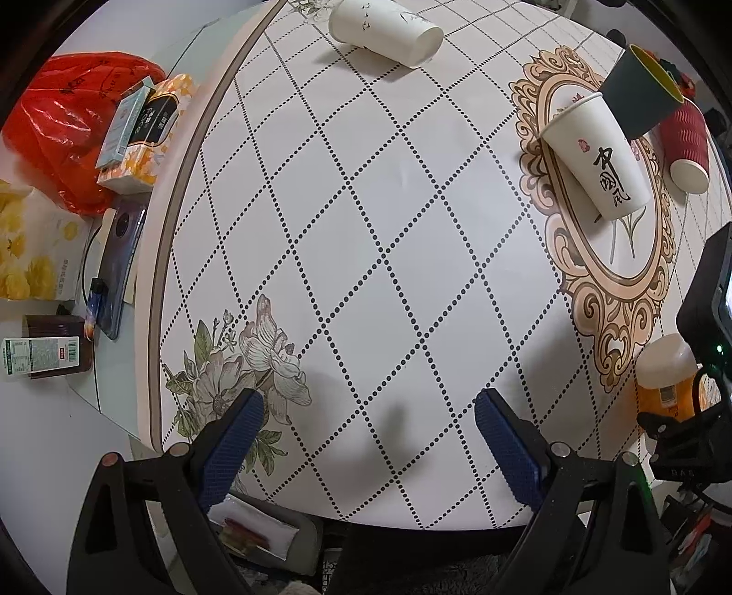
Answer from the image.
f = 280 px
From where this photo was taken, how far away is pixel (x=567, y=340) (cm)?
I'd estimate 17.3 cm.
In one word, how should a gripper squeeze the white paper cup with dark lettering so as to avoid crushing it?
Gently
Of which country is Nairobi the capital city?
Nairobi is the capital city of Kenya.
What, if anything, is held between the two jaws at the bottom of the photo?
Nothing; the jaws are empty.
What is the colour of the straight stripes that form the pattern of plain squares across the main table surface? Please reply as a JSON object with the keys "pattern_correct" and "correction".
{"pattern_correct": false, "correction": "The surface does not have straight stripes forming plain squares; it has dark dotted lines forming diamond shapes."}
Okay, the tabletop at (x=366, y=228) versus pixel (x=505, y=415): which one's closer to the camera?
Closer: pixel (x=505, y=415)
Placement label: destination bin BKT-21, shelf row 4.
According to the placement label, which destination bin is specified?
Bin BKT-21
